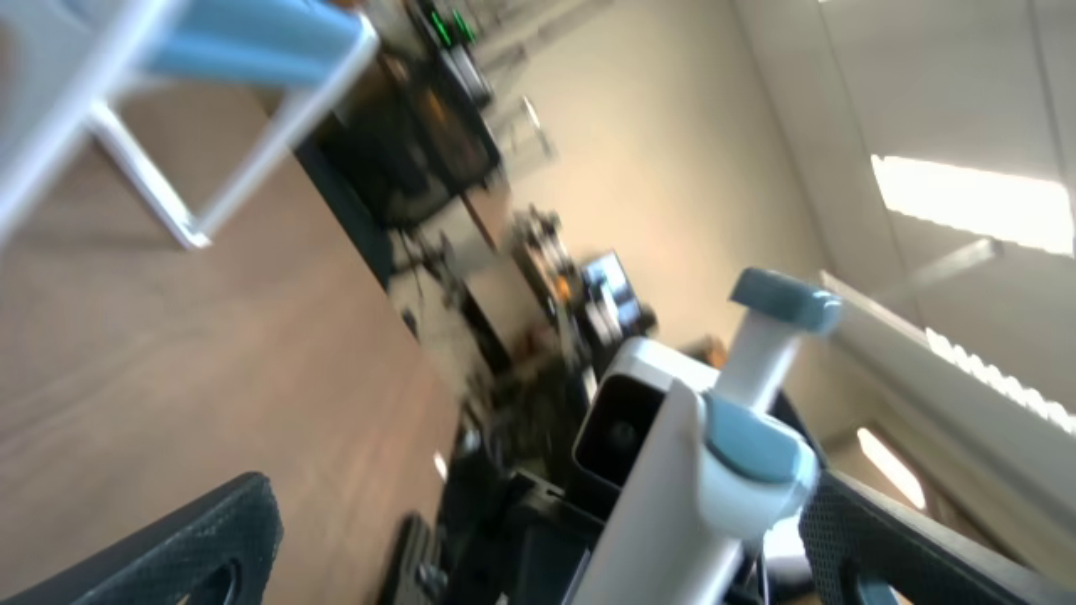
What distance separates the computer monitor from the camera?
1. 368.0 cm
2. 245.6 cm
1. 368.0 cm
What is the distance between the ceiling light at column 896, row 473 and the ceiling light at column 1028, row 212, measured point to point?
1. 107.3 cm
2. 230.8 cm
2. 230.8 cm
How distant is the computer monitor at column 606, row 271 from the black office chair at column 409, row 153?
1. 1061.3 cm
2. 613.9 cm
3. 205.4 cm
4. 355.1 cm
3. 205.4 cm
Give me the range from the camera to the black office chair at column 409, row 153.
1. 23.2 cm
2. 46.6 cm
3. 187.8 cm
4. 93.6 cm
3. 187.8 cm
